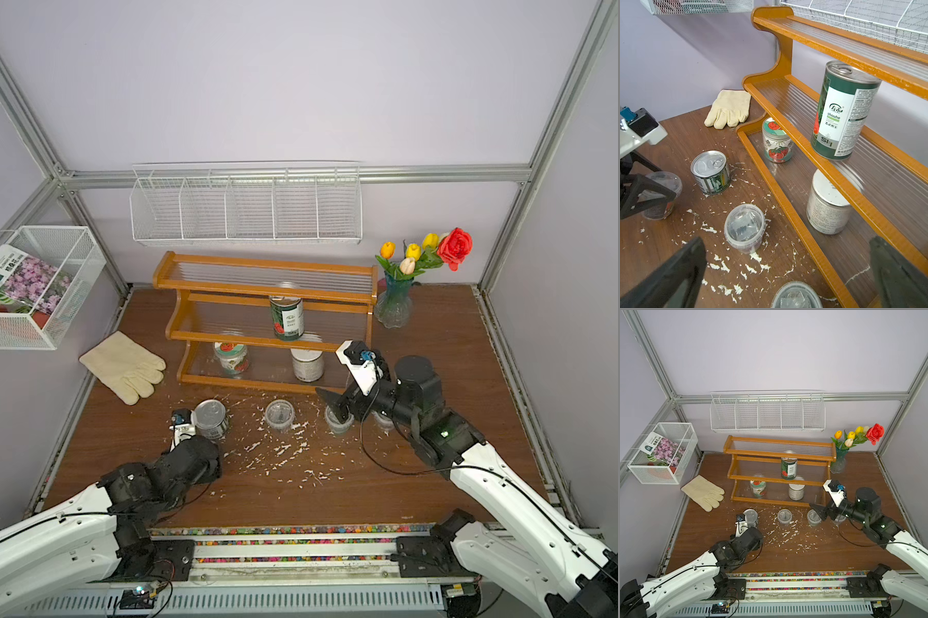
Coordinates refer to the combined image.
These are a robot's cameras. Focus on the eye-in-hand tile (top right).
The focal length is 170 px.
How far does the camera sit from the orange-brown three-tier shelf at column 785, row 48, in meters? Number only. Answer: 0.444
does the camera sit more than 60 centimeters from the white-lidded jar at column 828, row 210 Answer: no
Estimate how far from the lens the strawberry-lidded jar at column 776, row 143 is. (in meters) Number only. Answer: 0.420
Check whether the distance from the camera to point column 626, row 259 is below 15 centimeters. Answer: no
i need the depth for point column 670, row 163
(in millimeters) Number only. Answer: 490
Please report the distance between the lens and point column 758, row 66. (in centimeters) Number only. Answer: 77.5
